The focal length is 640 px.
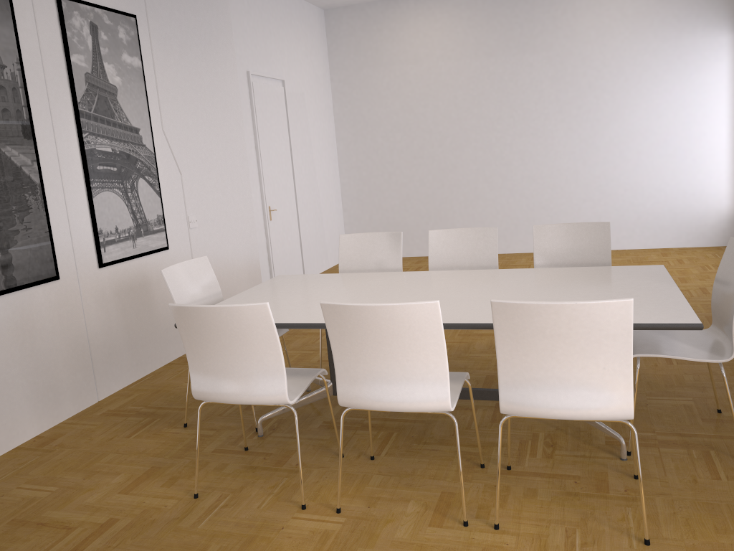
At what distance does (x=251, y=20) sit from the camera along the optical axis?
22.4 ft

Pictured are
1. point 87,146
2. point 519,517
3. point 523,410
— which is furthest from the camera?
point 87,146

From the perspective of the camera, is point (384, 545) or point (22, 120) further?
point (22, 120)

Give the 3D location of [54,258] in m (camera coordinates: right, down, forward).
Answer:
(-1.95, -0.02, 3.96)

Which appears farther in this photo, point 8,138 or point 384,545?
point 8,138

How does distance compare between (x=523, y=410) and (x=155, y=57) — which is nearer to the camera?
(x=523, y=410)

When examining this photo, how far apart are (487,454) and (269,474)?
106 cm

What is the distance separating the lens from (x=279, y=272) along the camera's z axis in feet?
23.7

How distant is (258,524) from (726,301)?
7.71ft

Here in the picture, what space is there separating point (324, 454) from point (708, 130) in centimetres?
665

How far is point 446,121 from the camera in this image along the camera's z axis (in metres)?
8.55

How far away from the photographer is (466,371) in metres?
4.24

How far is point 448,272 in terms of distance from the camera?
3894 millimetres

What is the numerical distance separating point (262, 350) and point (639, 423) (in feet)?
6.50

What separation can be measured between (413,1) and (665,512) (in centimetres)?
740

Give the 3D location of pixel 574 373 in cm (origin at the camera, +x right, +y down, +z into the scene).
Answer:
(74, 40, 228)

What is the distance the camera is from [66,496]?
303 centimetres

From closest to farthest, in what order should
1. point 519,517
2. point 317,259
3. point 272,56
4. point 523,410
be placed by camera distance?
1. point 523,410
2. point 519,517
3. point 272,56
4. point 317,259

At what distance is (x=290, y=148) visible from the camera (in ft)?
25.0

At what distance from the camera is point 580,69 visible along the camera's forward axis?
792 cm

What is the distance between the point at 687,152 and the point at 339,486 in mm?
6830

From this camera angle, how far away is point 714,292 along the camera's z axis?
3151 mm

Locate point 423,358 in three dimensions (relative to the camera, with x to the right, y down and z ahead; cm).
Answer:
(22, 37, 245)
